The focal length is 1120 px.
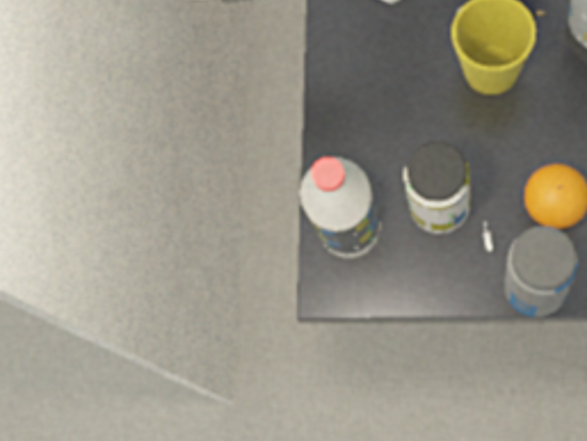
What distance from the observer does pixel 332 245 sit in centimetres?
120.9

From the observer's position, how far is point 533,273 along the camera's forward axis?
3.488 feet

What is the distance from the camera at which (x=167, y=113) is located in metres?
1.64

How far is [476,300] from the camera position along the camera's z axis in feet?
3.99

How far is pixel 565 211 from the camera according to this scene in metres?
1.17

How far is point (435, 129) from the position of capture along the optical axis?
50.07 inches

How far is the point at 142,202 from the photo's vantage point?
151.6 cm
